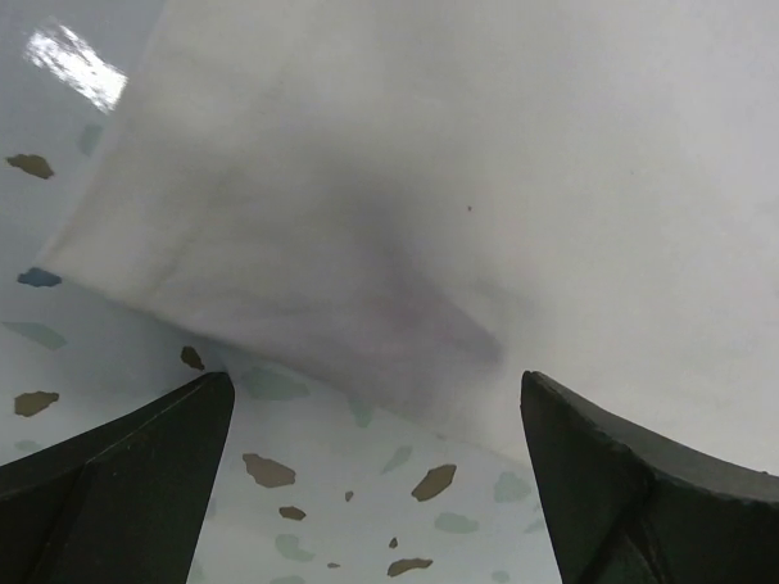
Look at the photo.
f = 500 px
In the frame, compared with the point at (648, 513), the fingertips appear higher.
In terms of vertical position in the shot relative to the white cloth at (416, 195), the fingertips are further down.
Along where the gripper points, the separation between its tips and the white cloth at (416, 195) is 3.3 cm.
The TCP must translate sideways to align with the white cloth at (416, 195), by 1.3 cm to the right.
